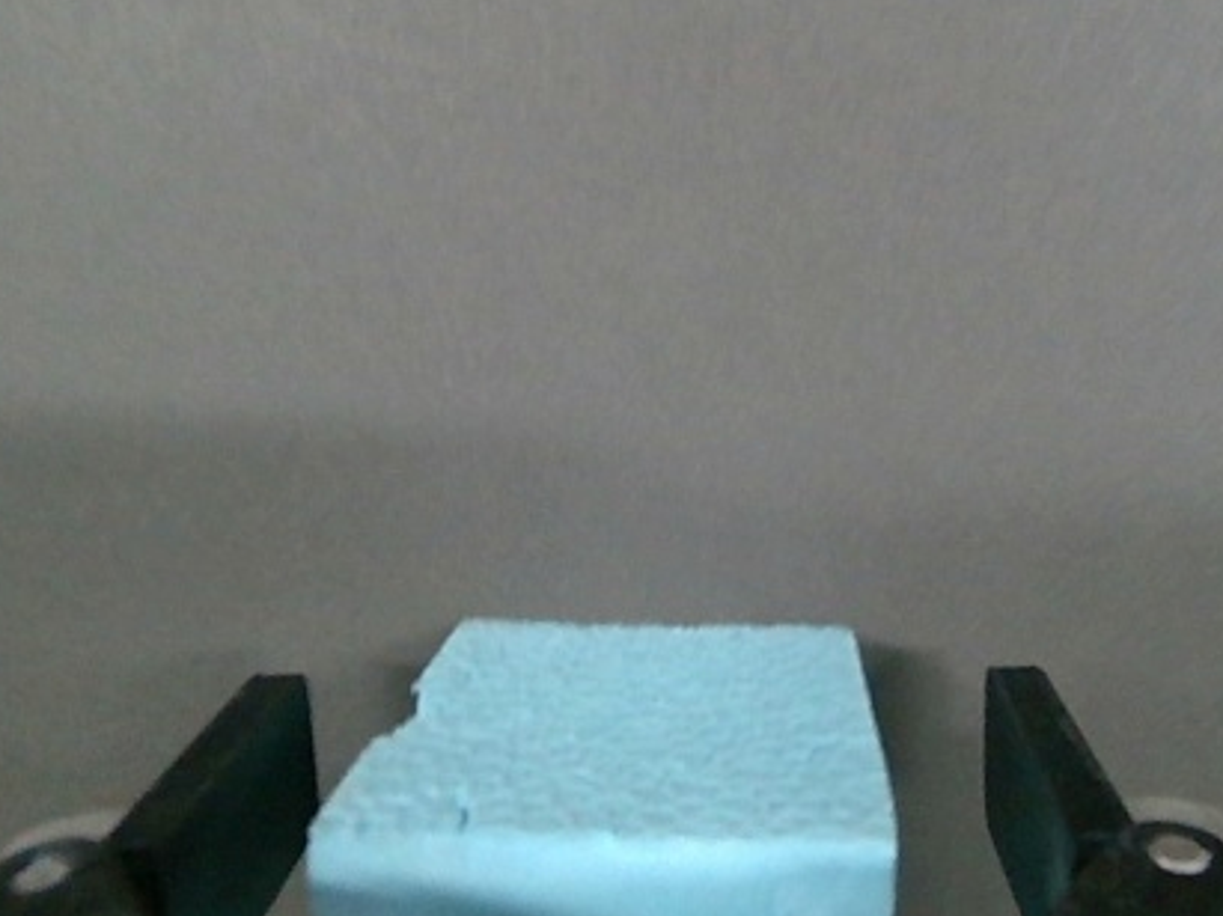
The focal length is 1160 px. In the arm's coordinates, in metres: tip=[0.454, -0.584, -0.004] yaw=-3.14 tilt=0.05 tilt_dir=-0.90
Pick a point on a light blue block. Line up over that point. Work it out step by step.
Light blue block: at (629, 786)
Going straight down, the gripper lands at: (654, 746)
Gap right in the image ≈ 0.001 m
Gap up in the image ≈ 0.012 m, ignoring height (the point only appears below the landing spot because of the viewpoint)
Image right, in the arm's axes = (cos(yaw), sin(yaw)) = (cos(-3.14), sin(-3.14)) = (-1.000, -0.002)
Image up, in the arm's axes = (-sin(yaw), cos(yaw)) = (0.002, -1.000)
Move = gap right × image right + gap up × image up = 0.001 × (-1.000, -0.002) + 0.012 × (0.002, -1.000) = (-0.001, -0.012) m
Goal = tip + move = (0.454, -0.584) + (-0.001, -0.012) = (0.453, -0.596) m
Distance to move = √((-0.001)² + (-0.012)²) = 0.012 m
Lined up before the move (within 0.02 m)? 0.012 < 0.02, so yes
